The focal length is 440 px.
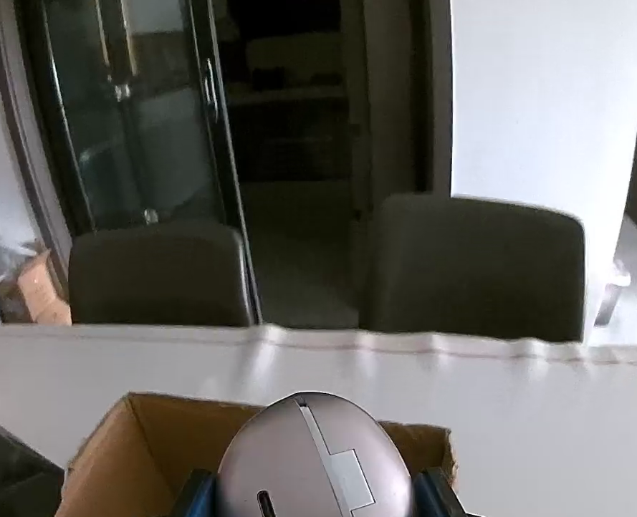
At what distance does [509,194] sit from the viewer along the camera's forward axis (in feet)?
4.209

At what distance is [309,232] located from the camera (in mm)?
2656

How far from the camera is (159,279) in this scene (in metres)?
0.678

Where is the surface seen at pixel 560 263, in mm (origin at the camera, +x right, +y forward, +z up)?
(400, 660, 11)

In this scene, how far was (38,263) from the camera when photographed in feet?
5.243

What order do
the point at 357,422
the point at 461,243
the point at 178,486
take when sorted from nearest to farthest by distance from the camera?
the point at 357,422 < the point at 178,486 < the point at 461,243

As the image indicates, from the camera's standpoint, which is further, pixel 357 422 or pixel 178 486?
pixel 178 486

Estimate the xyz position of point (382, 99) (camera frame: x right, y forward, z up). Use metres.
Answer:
(0.211, 1.433, 0.552)

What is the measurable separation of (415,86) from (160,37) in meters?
0.863

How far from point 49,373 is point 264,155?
2905 millimetres

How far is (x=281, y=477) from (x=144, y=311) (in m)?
0.656

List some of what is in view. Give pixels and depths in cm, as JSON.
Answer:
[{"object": "tabletop", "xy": [560, 417], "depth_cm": 41.9}]

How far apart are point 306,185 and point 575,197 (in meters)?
2.342

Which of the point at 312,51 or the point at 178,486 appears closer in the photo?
the point at 178,486

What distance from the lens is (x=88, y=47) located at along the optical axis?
4.423 feet

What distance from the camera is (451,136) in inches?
48.52

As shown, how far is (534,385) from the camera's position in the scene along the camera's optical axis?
46.7 centimetres

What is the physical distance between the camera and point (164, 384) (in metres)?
0.523
